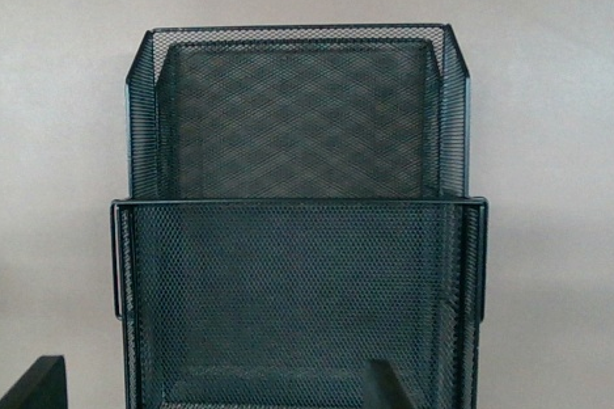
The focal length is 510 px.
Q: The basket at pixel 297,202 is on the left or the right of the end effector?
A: right
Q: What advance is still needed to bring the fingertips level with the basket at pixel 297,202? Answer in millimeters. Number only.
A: 188
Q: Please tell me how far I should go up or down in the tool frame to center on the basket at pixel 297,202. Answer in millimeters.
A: 27 up
